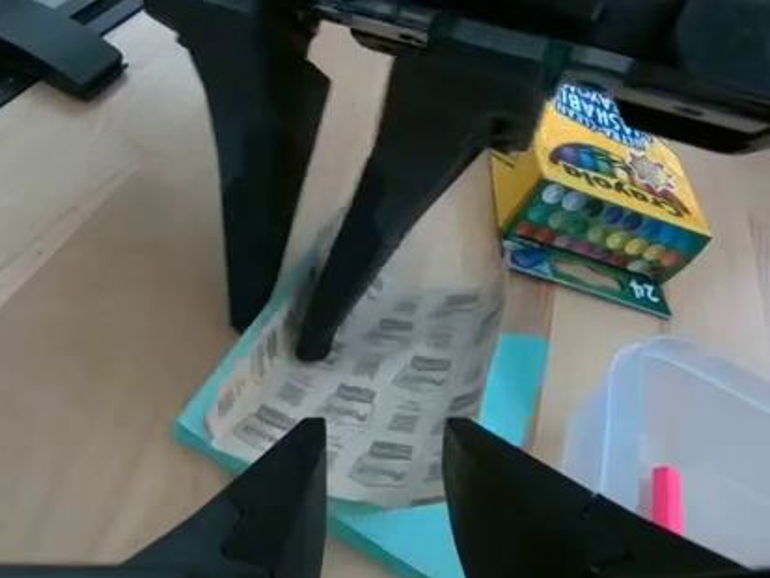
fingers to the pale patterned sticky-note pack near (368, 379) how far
Close to 5.4 cm.
